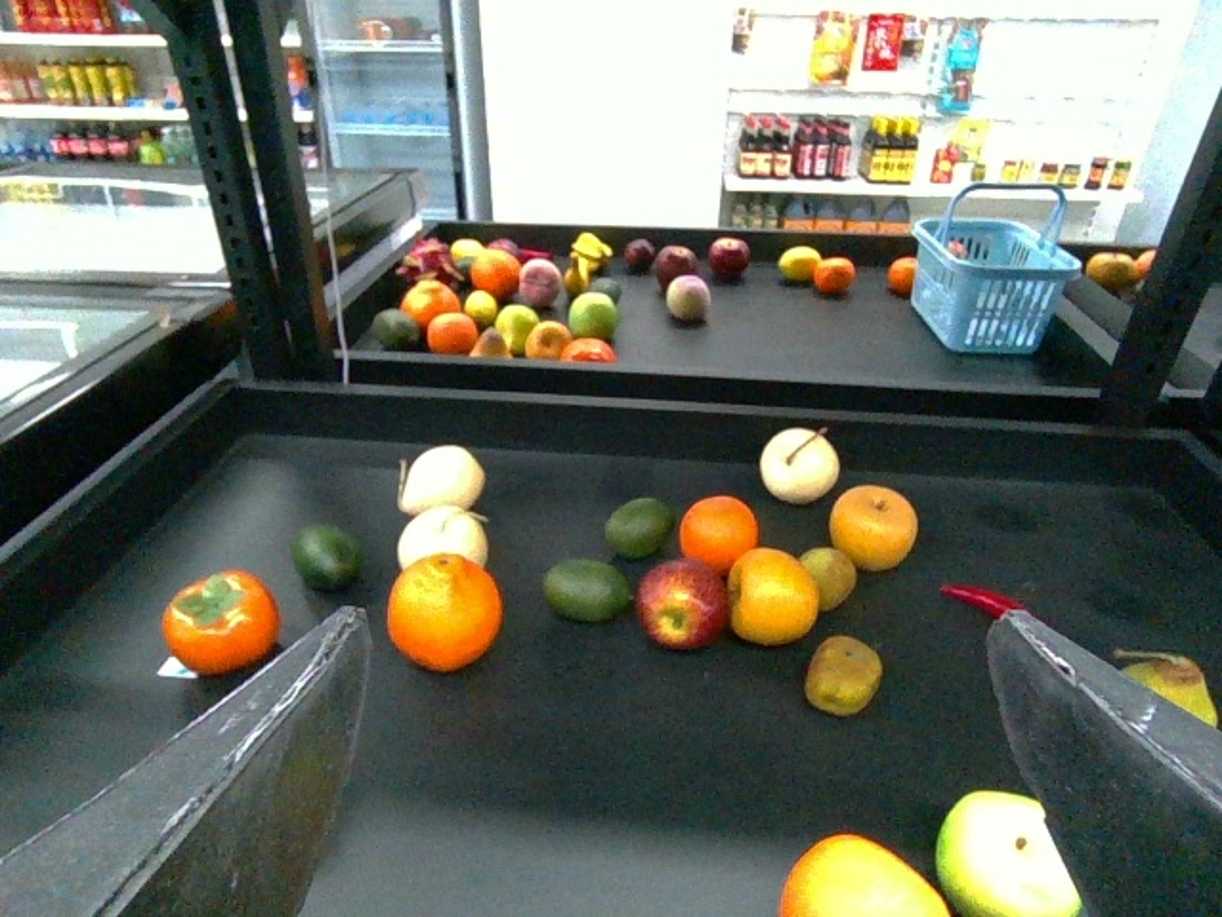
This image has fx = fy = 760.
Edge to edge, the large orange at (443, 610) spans 9.5 cm.
